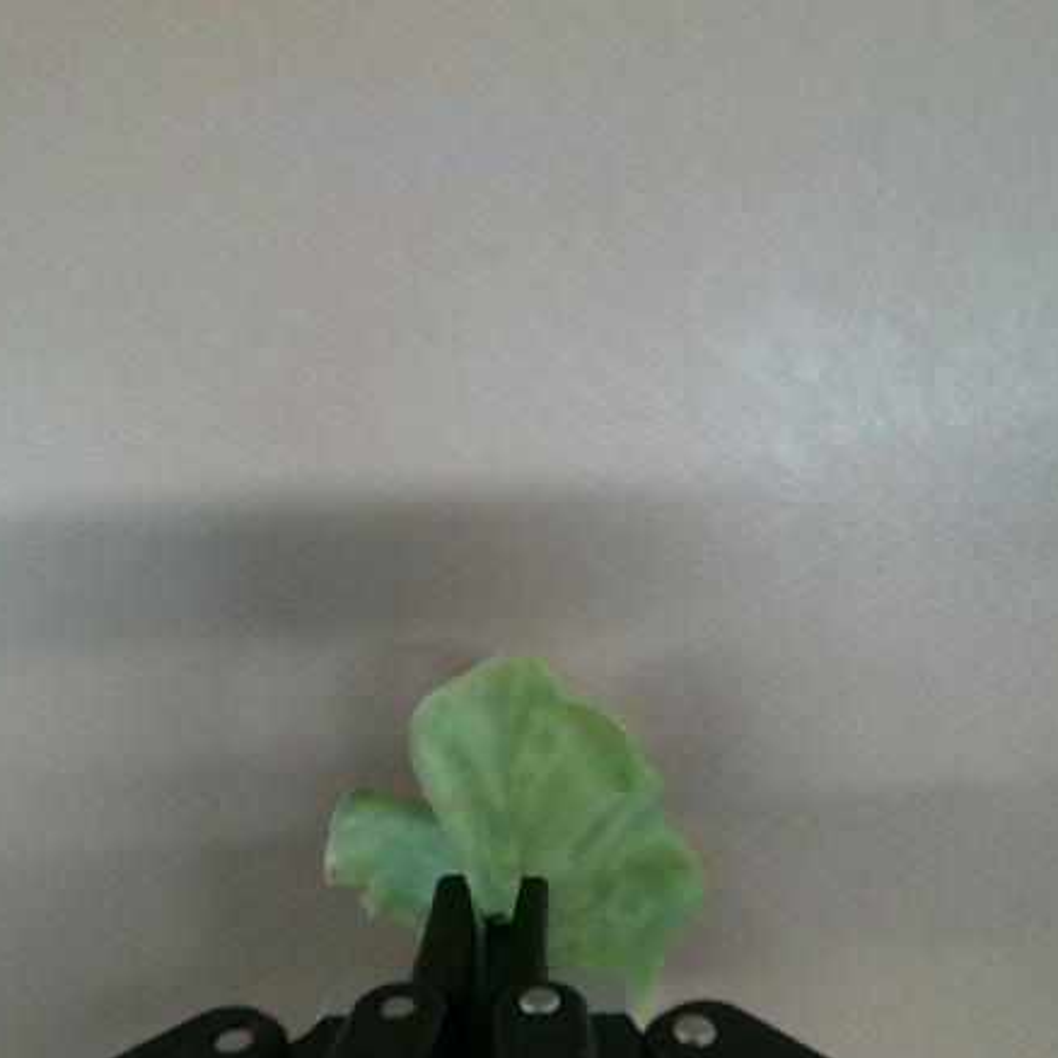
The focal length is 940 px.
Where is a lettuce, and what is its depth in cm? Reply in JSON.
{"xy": [527, 824], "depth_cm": 16.4}
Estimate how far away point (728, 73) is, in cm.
17.9
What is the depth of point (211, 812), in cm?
20.0
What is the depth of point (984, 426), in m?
0.184
